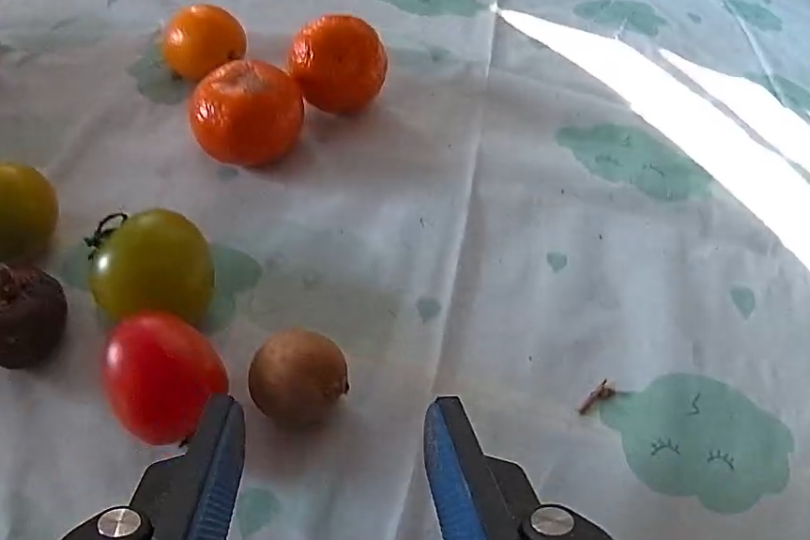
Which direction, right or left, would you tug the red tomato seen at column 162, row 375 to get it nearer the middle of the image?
right
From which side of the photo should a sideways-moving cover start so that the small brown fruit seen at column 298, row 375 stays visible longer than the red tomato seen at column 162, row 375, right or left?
left
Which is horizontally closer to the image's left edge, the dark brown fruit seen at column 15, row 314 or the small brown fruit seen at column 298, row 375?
the dark brown fruit
